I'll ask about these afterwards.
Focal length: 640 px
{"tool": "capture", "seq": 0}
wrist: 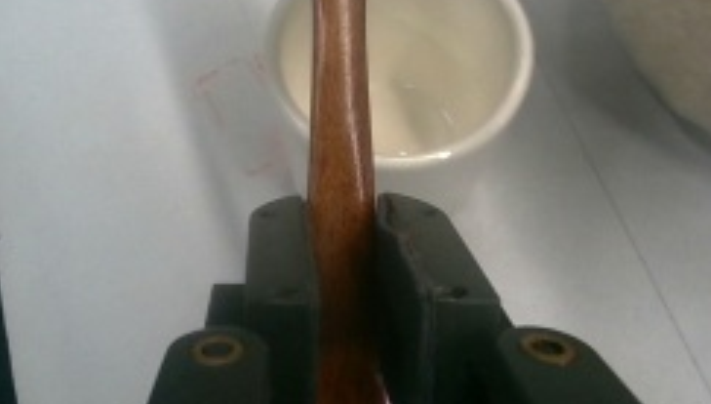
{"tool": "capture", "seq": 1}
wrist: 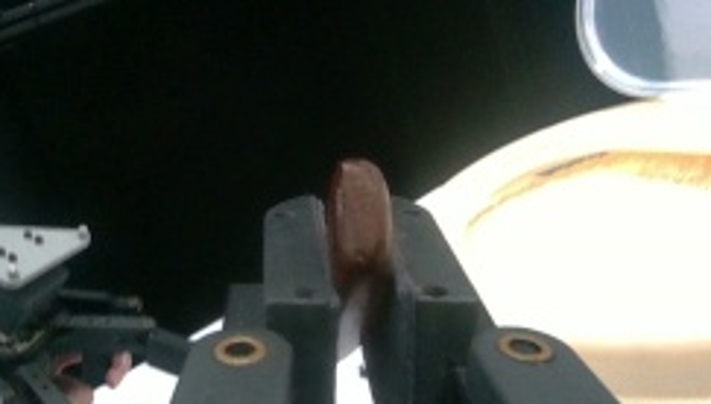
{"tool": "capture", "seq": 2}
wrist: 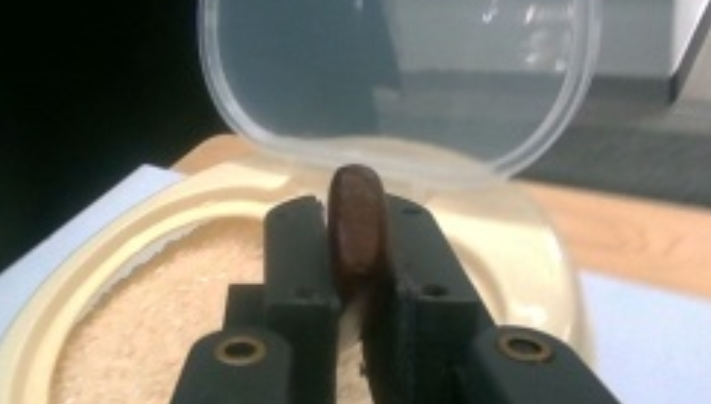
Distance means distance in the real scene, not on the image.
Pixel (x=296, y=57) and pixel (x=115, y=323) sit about 0.125 meters from each other.
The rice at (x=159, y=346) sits 0.221 meters from the camera.
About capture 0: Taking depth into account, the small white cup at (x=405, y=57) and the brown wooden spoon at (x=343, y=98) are 0.109 meters apart.
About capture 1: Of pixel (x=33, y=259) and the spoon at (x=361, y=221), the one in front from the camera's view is the spoon at (x=361, y=221).
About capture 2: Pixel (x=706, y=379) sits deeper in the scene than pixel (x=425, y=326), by 0.239 meters.
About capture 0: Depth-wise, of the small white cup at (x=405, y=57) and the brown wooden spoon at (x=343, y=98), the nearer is the brown wooden spoon.
